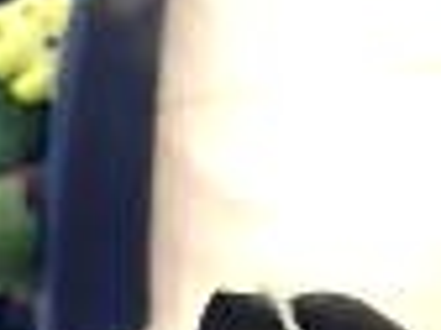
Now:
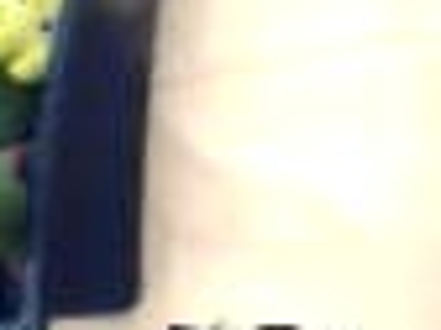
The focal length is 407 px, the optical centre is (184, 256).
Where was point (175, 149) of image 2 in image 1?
[181, 171]
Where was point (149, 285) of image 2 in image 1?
[158, 308]
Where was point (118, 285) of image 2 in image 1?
[127, 310]
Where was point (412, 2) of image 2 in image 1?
[428, 29]
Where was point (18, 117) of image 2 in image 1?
[22, 139]
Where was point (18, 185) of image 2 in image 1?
[26, 213]
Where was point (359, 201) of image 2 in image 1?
[375, 231]
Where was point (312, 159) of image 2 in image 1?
[326, 187]
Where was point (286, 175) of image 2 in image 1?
[299, 202]
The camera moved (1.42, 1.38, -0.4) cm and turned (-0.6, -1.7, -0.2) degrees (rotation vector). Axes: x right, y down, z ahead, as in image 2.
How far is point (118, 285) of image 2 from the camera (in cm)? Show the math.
In image 1: (127, 310)
Lens distortion: small
Corrected for the turn = (127, 310) rotated by (0.6, 1.7, 0.2) degrees = (139, 305)
Disparity in x = 139 - 118 = 21 px
Pixels from centre = 139 - 184 = -45 px
Depth = (focal length × move right - pixels from centre × move ahead) / disparity = (407 × 1.42 - (-45) × (-0.4)) / 21 = (577.94 - 18) / 21 = 559.94 / 21 = 26.7 cm
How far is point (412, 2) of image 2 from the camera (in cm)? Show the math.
In image 1: (428, 29)
Lens distortion: too large to triangulate
Estimated depth ≈ 18.2 cm
